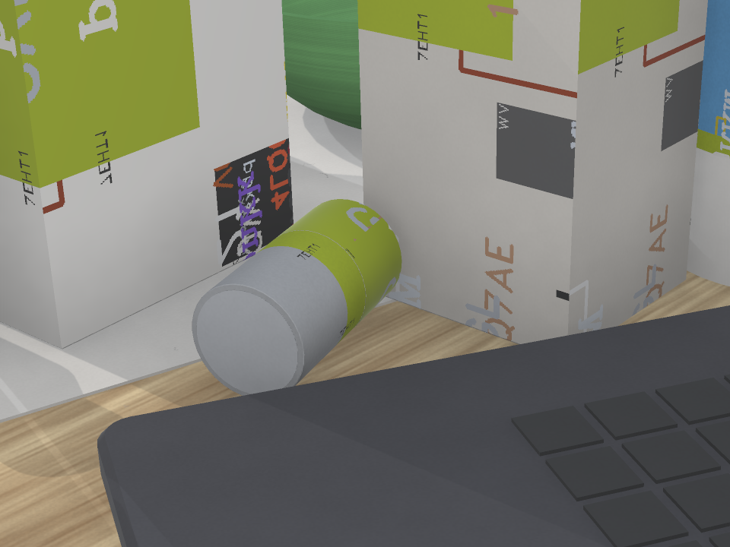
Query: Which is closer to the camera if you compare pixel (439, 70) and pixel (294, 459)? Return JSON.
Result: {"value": "pixel (294, 459)"}
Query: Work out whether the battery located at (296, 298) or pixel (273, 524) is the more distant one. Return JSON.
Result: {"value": "battery located at (296, 298)"}
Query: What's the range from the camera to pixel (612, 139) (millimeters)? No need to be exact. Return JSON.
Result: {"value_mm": 365}
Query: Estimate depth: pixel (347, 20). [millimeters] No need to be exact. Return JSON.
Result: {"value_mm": 486}
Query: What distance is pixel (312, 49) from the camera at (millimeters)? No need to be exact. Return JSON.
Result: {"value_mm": 499}
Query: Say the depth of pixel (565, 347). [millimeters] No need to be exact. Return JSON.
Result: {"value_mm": 363}
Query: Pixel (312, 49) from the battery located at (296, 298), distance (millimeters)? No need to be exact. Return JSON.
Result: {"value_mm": 169}
